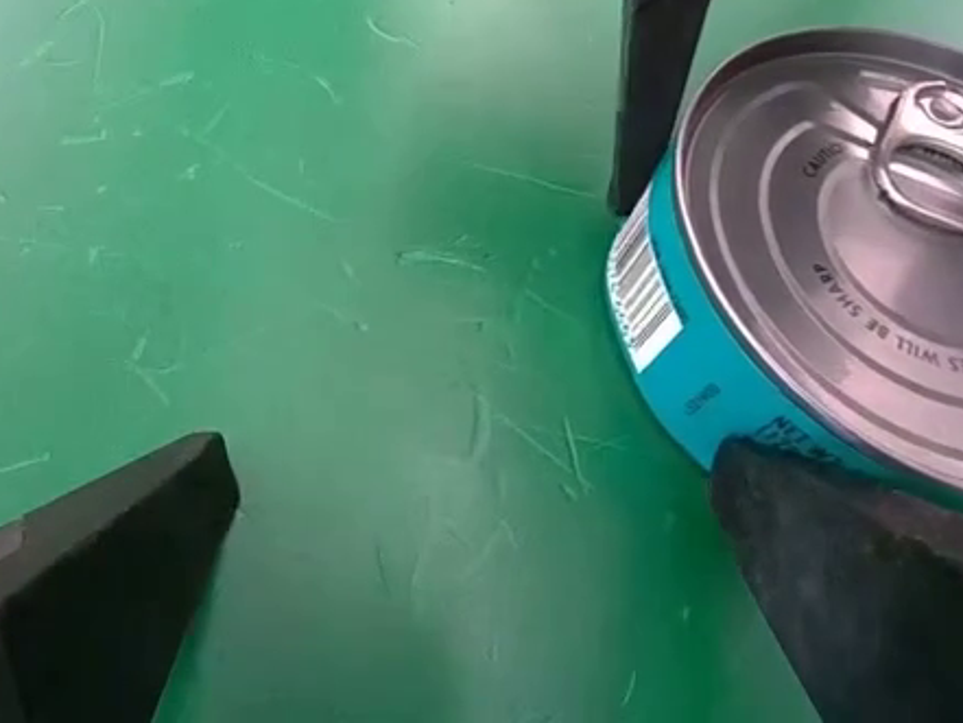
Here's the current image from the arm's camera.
Operator: Side of the can at (883, 243) with respect to the end effector: left or right? Answer in a sentence.
Robot: Compared with the jaws, the can at (883, 243) is off to the right.
